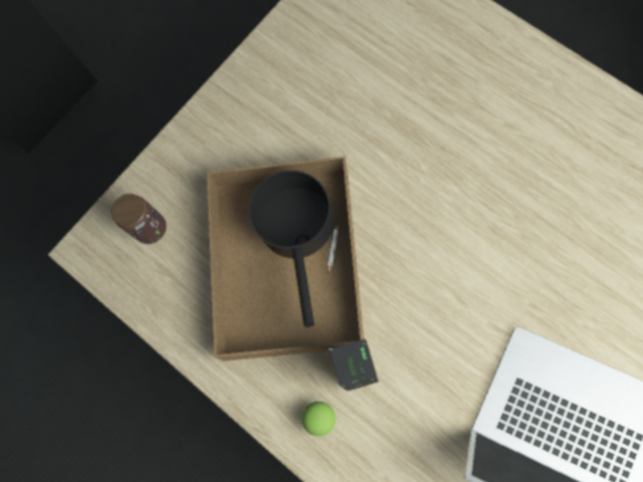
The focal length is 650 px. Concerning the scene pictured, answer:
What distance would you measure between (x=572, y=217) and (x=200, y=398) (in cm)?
128.0

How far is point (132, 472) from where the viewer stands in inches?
80.07

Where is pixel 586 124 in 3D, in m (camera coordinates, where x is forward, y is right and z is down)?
(1.436, 0.586, -0.257)

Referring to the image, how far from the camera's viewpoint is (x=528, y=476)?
1.16m

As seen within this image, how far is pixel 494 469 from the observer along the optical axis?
1.13m

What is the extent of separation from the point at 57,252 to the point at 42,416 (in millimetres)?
882

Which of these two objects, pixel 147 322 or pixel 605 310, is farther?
pixel 147 322

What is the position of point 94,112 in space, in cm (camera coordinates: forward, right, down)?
(240.1, -81.9, -46.1)

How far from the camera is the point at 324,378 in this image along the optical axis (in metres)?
1.34

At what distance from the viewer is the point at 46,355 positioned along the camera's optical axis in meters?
2.17

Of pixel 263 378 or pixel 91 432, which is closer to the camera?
pixel 263 378

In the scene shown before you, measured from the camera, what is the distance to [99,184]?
232.0 cm

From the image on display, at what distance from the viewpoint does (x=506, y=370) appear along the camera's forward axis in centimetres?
129.8

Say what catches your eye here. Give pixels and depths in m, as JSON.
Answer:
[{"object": "laptop", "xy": [573, 444], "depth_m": 1.246}, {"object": "box", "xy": [354, 365], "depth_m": 1.143}, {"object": "jar", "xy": [139, 218], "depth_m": 1.348}, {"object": "pot", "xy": [291, 218], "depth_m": 1.442}]

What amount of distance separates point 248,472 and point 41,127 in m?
1.40

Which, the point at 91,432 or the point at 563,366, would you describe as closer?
the point at 563,366

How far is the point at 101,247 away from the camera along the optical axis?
58.25 inches

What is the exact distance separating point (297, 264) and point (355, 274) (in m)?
0.12
